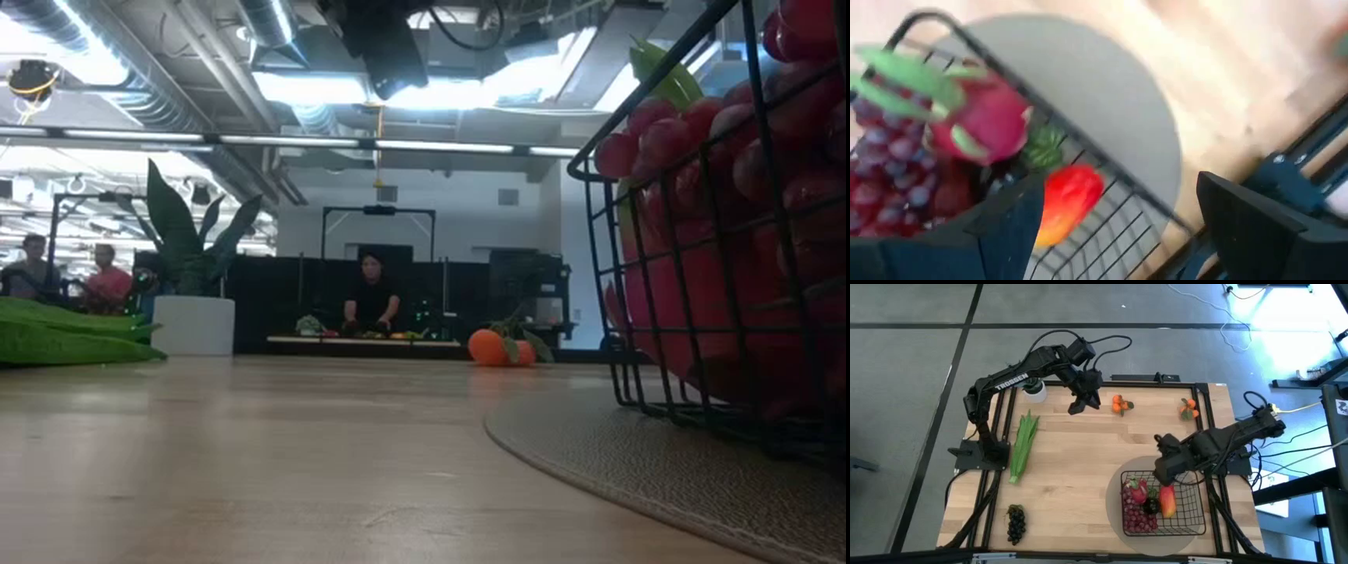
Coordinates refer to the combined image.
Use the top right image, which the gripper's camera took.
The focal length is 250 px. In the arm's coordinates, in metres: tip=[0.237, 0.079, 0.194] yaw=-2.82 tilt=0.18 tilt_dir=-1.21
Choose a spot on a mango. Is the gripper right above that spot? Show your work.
Mango: pixel (1063, 200)
Going straight down, the gripper lands at: (1107, 124)
Gap right in the picture ≈ -0.048 m
Gap up in the picture ≈ -0.074 m
Picture right, in the arm's axes = (cos(yaw), sin(yaw)) = (cos(-2.82), sin(-2.82)) = (-0.949, -0.316)
Picture up, in the arm's axes = (-sin(yaw), cos(yaw)) = (0.316, -0.949)
Move = gap right × picture right + gap up × picture up = -0.048 × (-0.949, -0.316) + (-0.074) × (0.316, -0.949) = (0.022, 0.085) m
Goal = tip + move = (0.237, 0.079) + (0.022, 0.085) = (0.259, 0.164) m
Distance to move = √(0.022² + 0.085²) = 0.088 m
Lined up (within 0.02 m)? 0.088 ≥ 0.02, so no
